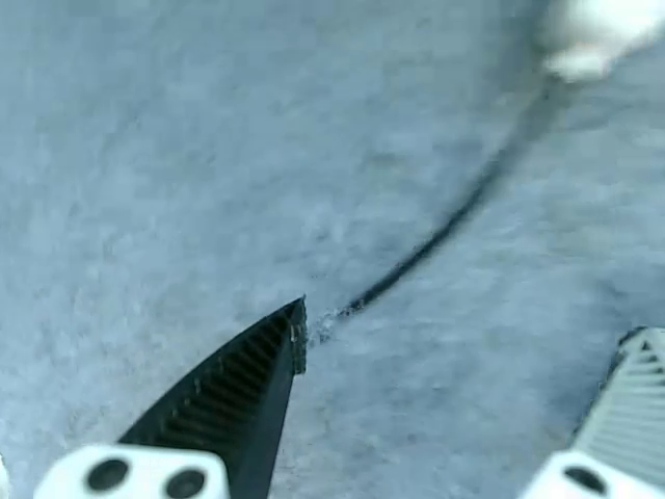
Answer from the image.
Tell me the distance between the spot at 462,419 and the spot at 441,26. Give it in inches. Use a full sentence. Taking depth into account, the spot at 462,419 and the spot at 441,26 are 5.1 inches apart.
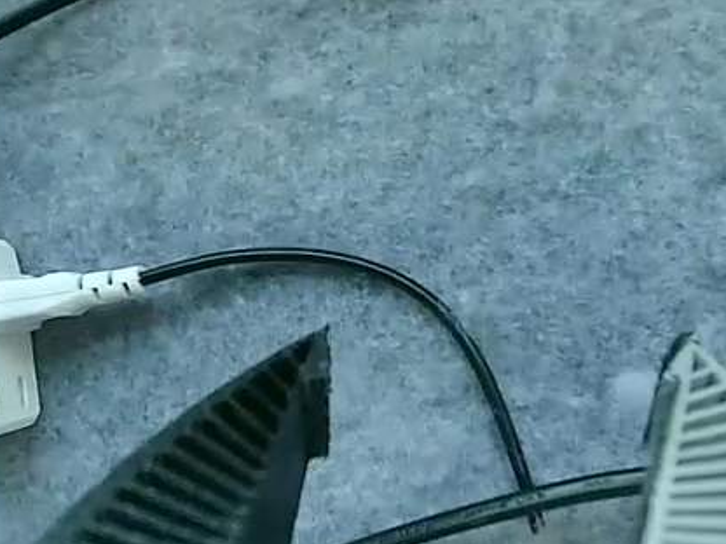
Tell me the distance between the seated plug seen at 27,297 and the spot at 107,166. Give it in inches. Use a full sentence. Taking depth into account, the seated plug seen at 27,297 and the spot at 107,166 are 1.7 inches apart.
